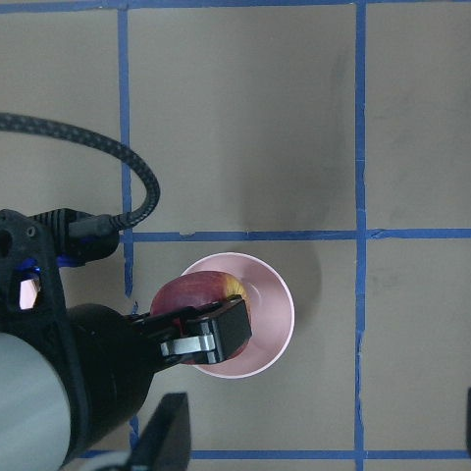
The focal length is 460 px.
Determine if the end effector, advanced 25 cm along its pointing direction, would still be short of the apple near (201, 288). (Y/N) N
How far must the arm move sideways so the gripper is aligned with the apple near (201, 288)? Left: 7.7 cm
